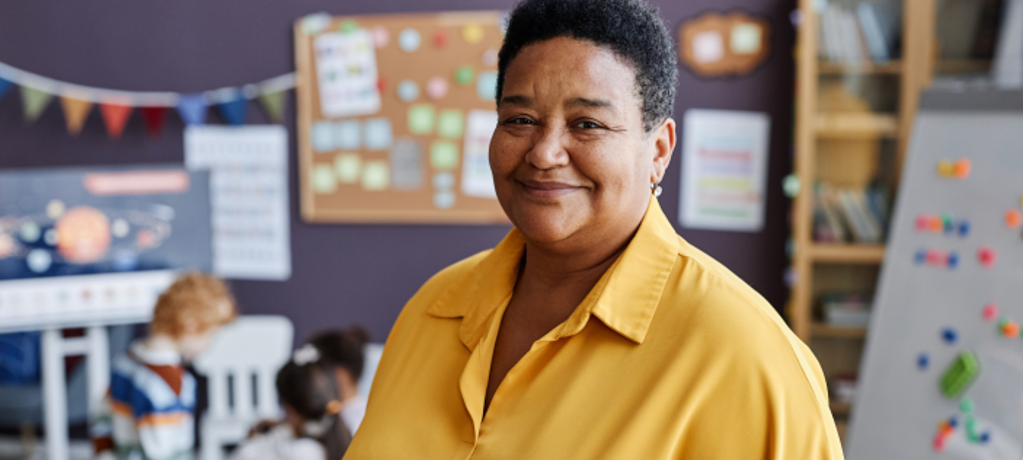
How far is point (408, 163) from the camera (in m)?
3.111
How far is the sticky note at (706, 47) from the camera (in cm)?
285.9
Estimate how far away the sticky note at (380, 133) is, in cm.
311.5
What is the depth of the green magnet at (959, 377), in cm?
191.1
